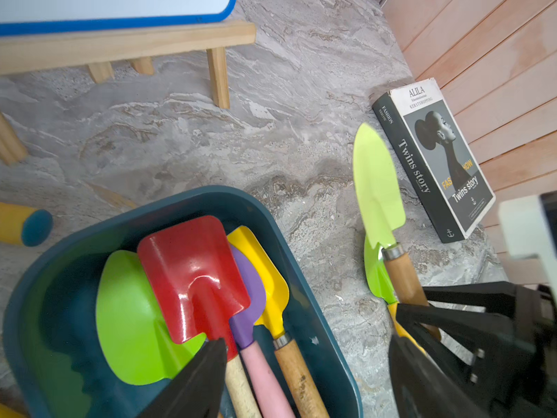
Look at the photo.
To touch the red shovel at (185, 254) and then the wooden handle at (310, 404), should the gripper travel to the left or right?
right
Which wording, farther from or closer to, turns 'the book is ___ the lens than the purple shovel at (261, 375)' into a correct statement?
farther from
If the book and the wooden handle swapped places, which one would move leftward in the picture, the wooden handle or the book?
the book
To widen the gap between the book and the red shovel at (185, 254) by nudging only the red shovel at (185, 254), which side of the red shovel at (185, 254) do you touch, right or left, in the camera's view?
right
A graduated filter darkens the photo progressively toward its top edge. Which of the red shovel at (185, 254) or the wooden handle gets darkened more?
the red shovel
